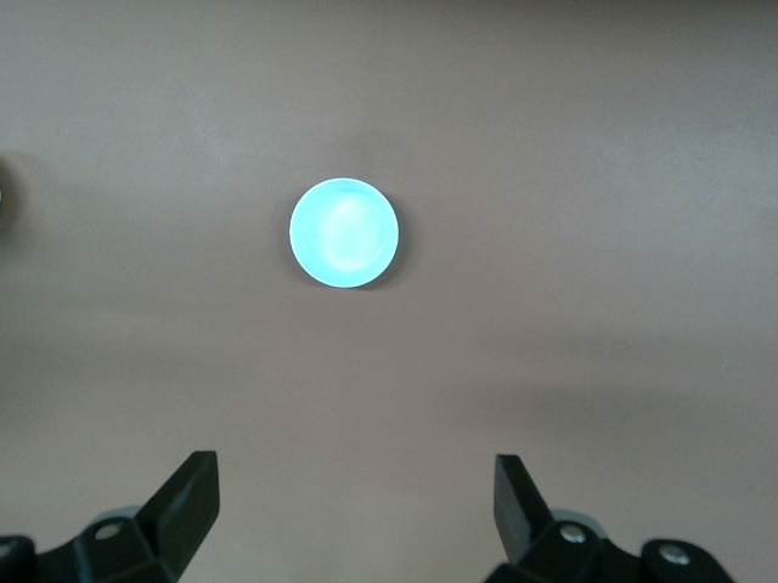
How far left or right of the fingertips is the light blue bowl at 344,231? Give it in m. Answer in a sentence.
My estimate is 0.041 metres to the left.

Would moving the gripper 1 metre in its pointing direction leave it still before the light blue bowl at 344,231?
No.

